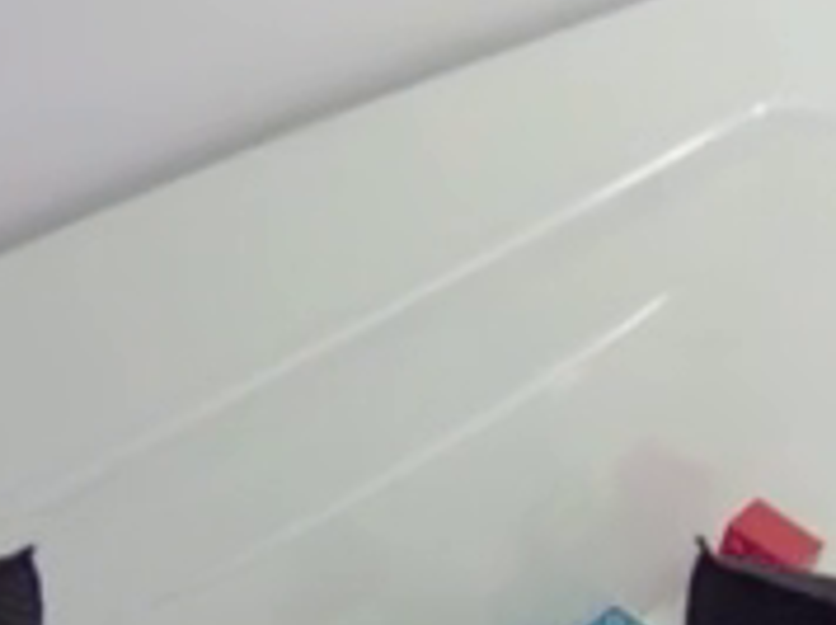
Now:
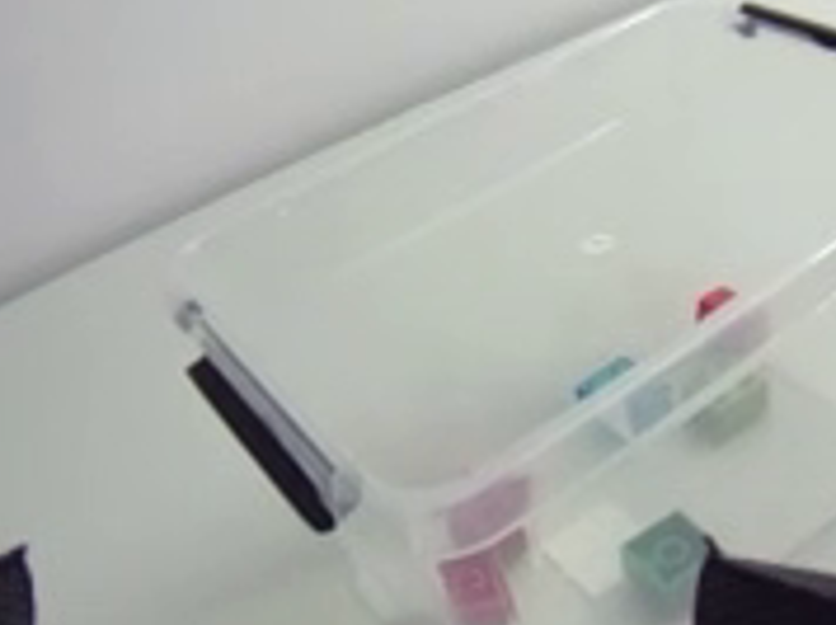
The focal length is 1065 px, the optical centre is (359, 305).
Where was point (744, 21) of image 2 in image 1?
out of view
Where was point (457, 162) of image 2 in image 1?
[438, 368]
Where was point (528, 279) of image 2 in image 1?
[517, 527]
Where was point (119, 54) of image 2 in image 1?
out of view
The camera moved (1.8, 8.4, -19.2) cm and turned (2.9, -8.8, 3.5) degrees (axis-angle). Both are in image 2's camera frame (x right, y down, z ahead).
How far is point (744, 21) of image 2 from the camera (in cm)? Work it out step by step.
Match in image 1: out of view, so can't triangulate
Estimated depth ≈ 44.2 cm
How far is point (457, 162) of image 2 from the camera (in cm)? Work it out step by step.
Match in image 1: (438, 368)
Lens distortion: small
Corrected for the turn = (438, 368) rotated by (-2.9, 8.8, -3.5) degrees = (612, 414)
Parallax in y = 414 − 162 = 252 px
Pixels from centre = 414 − 305 = 109 px
Depth = (focal length × move down − pixels from centre × move ahead) / parallax = (1065 × 8.4 − 109 × (-19.2)) / 252 = (8946 − (-2092.8)) / 252 = 11038.8 / 252 = 43.8 cm
